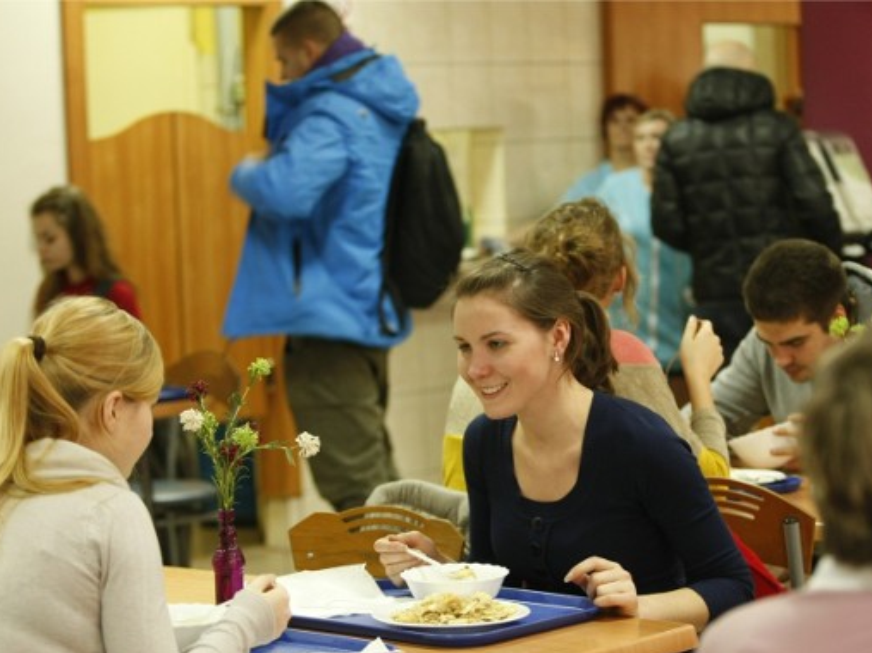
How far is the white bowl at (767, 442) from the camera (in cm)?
459.8
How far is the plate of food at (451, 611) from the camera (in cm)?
300.8
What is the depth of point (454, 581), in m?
3.150
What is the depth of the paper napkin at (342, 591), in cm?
329.5
